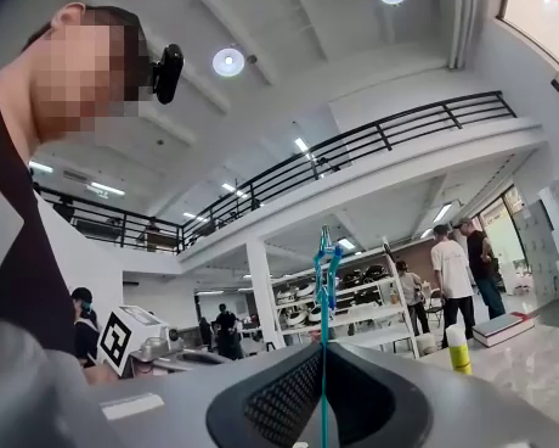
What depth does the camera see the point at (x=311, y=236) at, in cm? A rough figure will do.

~430 cm

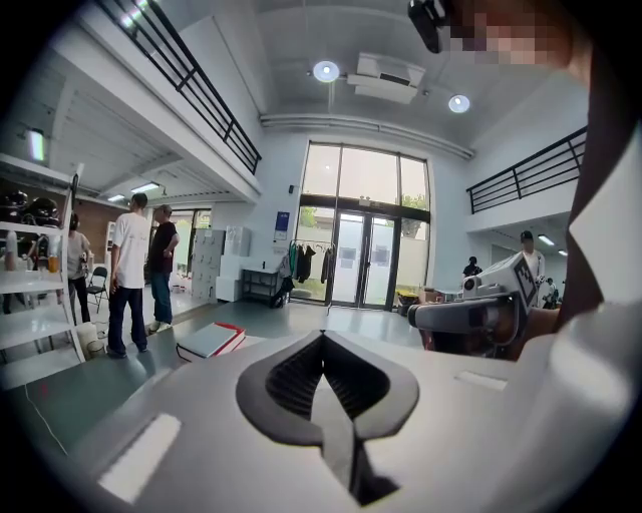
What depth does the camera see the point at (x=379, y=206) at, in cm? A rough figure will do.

~345 cm

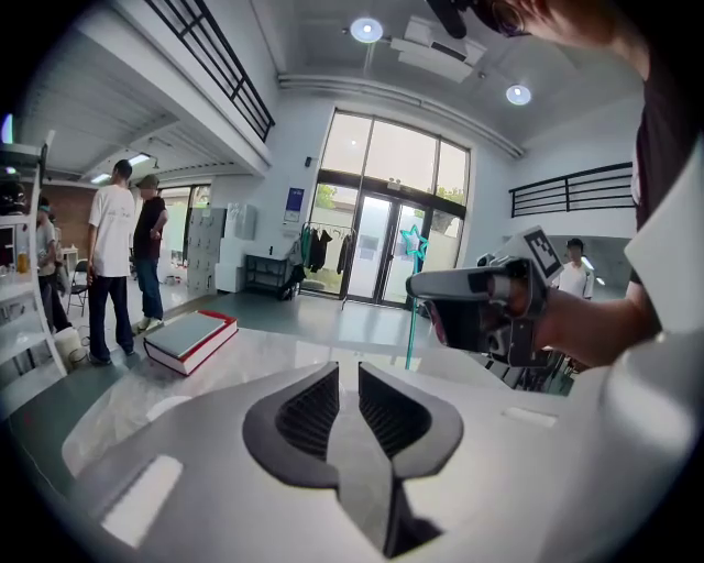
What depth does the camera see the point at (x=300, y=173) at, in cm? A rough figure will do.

~278 cm

